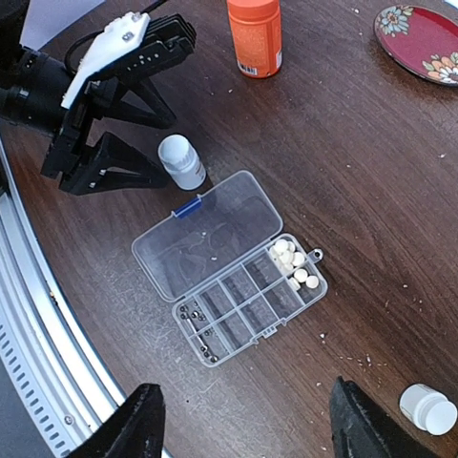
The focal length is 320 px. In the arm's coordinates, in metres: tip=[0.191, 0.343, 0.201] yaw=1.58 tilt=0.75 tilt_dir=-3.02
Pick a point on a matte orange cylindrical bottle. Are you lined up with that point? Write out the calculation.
Matte orange cylindrical bottle: at (254, 18)
Where the gripper would land if it went straight down: (269, 356)
Error right in the picture ≈ 0.005 m (as if seen from straight overhead; perspective puts the point's pixel left of the landing spot)
Error up in the picture ≈ 0.296 m
Picture right, in the arm's axes = (cos(yaw), sin(yaw)) = (cos(1.58), sin(1.58)) = (-0.009, 1.000)
Picture up, in the arm's axes = (-sin(yaw), cos(yaw)) = (-1.000, -0.009)
Move = error right × picture right + error up × picture up = 0.005 × (-0.009, 1.000) + 0.296 × (-1.000, -0.009) = (-0.296, 0.002) m
New position = tip + move = (0.191, 0.343) + (-0.296, 0.002) = (-0.105, 0.345) m
Length of the move = √((-0.296)² + 0.002²) = 0.296 m
Lined up (within 0.02 m)? 0.296 ≥ 0.02, so no
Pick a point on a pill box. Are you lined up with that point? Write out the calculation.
Pill box: at (205, 260)
Where the gripper would land if it went straight down: (269, 356)
Error right in the picture ≈ -0.057 m
Error up in the picture ≈ 0.090 m
Picture right, in the arm's axes = (cos(yaw), sin(yaw)) = (cos(1.58), sin(1.58)) = (-0.009, 1.000)
Picture up, in the arm's axes = (-sin(yaw), cos(yaw)) = (-1.000, -0.009)
Move = error right × picture right + error up × picture up = -0.057 × (-0.009, 1.000) + 0.090 × (-1.000, -0.009) = (-0.089, -0.058) m
New position = tip + move = (0.191, 0.343) + (-0.089, -0.058) = (0.102, 0.285) m
Length of the move = √((-0.089)² + (-0.058)²) = 0.106 m
Lined up (within 0.02 m)? 0.106 ≥ 0.02, so no
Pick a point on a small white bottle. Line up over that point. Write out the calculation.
Small white bottle: at (180, 159)
Where the gripper would land if it went straight down: (269, 356)
Error right in the picture ≈ -0.067 m
Error up in the picture ≈ 0.165 m
Picture right, in the arm's axes = (cos(yaw), sin(yaw)) = (cos(1.58), sin(1.58)) = (-0.009, 1.000)
Picture up, in the arm's axes = (-sin(yaw), cos(yaw)) = (-1.000, -0.009)
Move = error right × picture right + error up × picture up = -0.067 × (-0.009, 1.000) + 0.165 × (-1.000, -0.009) = (-0.164, -0.068) m
New position = tip + move = (0.191, 0.343) + (-0.164, -0.068) = (0.027, 0.275) m
Length of the move = √((-0.164)² + (-0.068)²) = 0.178 m
Lined up before the move (within 0.02 m)? 0.178 ≥ 0.02, so no
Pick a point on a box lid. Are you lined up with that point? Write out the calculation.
Box lid: at (229, 221)
Where the gripper would land if it went straight down: (269, 356)
Error right in the picture ≈ -0.034 m
Error up in the picture ≈ 0.125 m
Picture right, in the arm's axes = (cos(yaw), sin(yaw)) = (cos(1.58), sin(1.58)) = (-0.009, 1.000)
Picture up, in the arm's axes = (-sin(yaw), cos(yaw)) = (-1.000, -0.009)
Move = error right × picture right + error up × picture up = -0.034 × (-0.009, 1.000) + 0.125 × (-1.000, -0.009) = (-0.125, -0.035) m
New position = tip + move = (0.191, 0.343) + (-0.125, -0.035) = (0.066, 0.308) m
Length of the move = √((-0.125)² + (-0.035)²) = 0.130 m
Lined up (within 0.02 m)? 0.130 ≥ 0.02, so no
